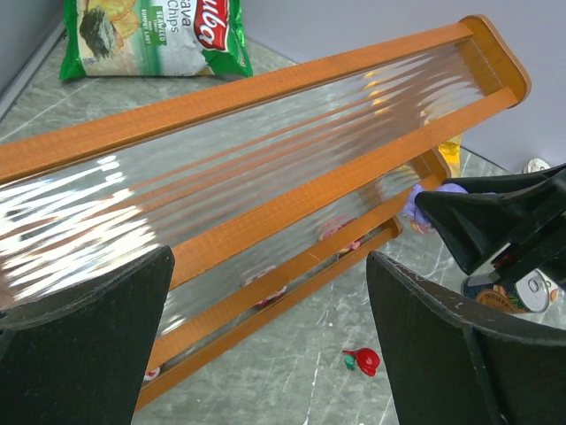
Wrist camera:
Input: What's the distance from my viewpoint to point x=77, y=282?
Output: I'd say 175mm.
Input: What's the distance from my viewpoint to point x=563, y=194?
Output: I'd say 201mm.
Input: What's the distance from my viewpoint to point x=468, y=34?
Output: I'd say 359mm.
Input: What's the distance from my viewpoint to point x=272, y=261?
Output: I'd say 505mm.
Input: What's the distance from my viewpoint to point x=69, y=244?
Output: I'd say 178mm.
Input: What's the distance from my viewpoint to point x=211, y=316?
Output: I'd say 310mm.
